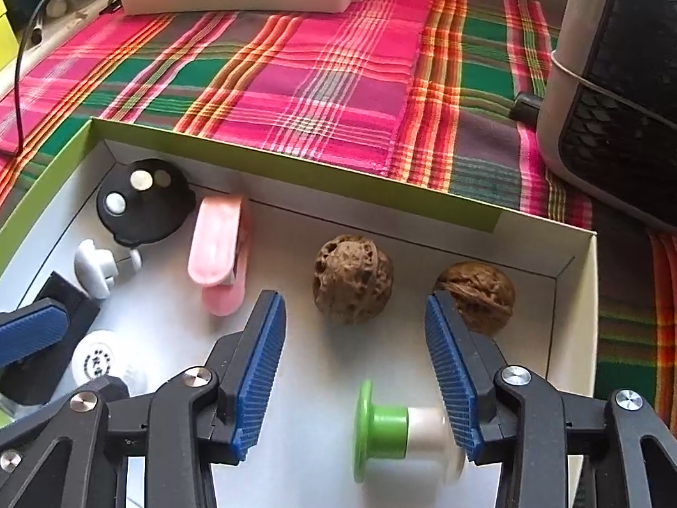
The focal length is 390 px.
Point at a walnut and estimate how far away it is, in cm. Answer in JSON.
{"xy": [352, 285], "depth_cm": 12.4}
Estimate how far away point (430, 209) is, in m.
0.14
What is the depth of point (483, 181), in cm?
18.1
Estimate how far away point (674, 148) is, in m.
0.12
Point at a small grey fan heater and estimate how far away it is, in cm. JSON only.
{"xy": [675, 75], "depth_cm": 10.6}
